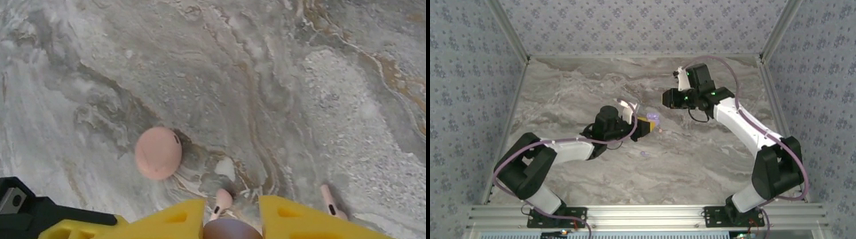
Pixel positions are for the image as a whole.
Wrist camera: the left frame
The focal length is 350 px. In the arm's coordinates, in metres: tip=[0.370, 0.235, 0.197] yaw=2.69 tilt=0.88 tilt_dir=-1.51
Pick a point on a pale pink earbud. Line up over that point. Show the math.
Pale pink earbud: at (331, 199)
Spot straight below the gripper: (236, 212)
Error right in the image ≈ -0.021 m (as if seen from straight overhead; perspective puts the point's pixel right of the landing spot)
Error up in the image ≈ -0.003 m
Image right, in the arm's axes = (cos(yaw), sin(yaw)) = (cos(2.69), sin(2.69)) = (-0.900, 0.436)
Image up, in the arm's axes = (-sin(yaw), cos(yaw)) = (-0.436, -0.900)
Move = error right * image right + error up * image up = -0.021 * (-0.900, 0.436) + (-0.003) * (-0.436, -0.900) = (0.020, -0.006) m
Target = tip + move = (0.370, 0.235) + (0.020, -0.006) = (0.390, 0.229) m
Length of the move = sqrt(0.020^2 + (-0.006)^2) = 0.021 m
Lined up already (within 0.02 m)? 0.021 >= 0.02, so no
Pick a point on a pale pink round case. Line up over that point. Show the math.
Pale pink round case: at (158, 152)
Spot straight below the gripper: (236, 212)
Error right in the image ≈ -0.171 m
Error up in the image ≈ 0.037 m
Image right, in the arm's axes = (cos(yaw), sin(yaw)) = (cos(2.69), sin(2.69)) = (-0.900, 0.436)
Image up, in the arm's axes = (-sin(yaw), cos(yaw)) = (-0.436, -0.900)
Move = error right * image right + error up * image up = -0.171 * (-0.900, 0.436) + 0.037 * (-0.436, -0.900) = (0.138, -0.108) m
Target = tip + move = (0.370, 0.235) + (0.138, -0.108) = (0.508, 0.127) m
Length of the move = sqrt(0.138^2 + (-0.108)^2) = 0.175 m
Lined up already (within 0.02 m)? 0.175 >= 0.02, so no
